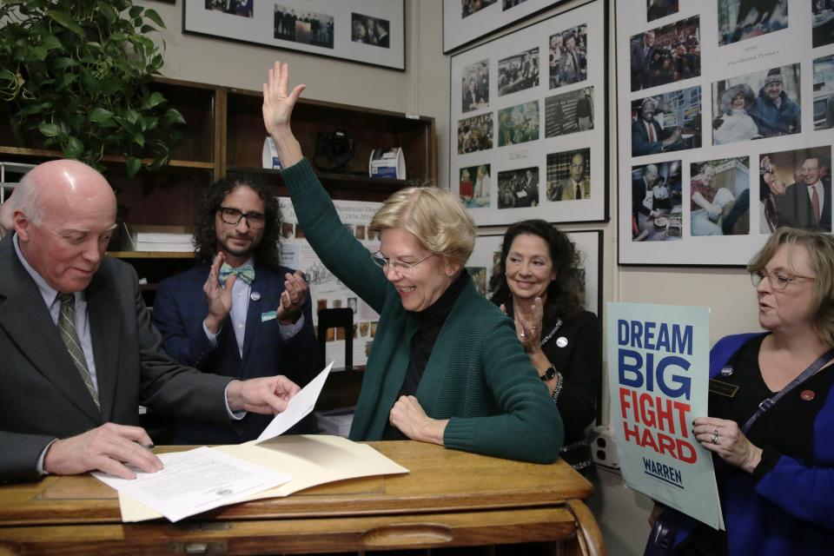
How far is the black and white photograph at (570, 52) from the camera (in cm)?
297.5
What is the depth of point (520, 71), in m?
3.266
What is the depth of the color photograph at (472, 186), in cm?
357.2
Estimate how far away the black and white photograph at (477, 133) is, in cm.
357.8
